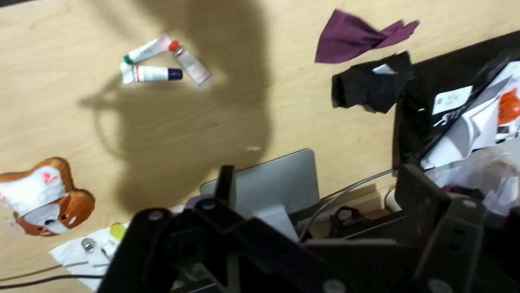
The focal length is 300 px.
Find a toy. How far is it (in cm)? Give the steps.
Pixel: (47, 199)
Edge pixels: (36, 165), (58, 235)
Span in the image = √((58 - 36)² + (235 - 165)²) = 73 px
Actual span ≈ 11.8 cm
Depth = focal length · actual span / span in the image = 300 · 11.8 / 73 = 48.5 cm
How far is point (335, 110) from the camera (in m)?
0.586
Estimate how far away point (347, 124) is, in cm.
61.4
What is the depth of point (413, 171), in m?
0.147
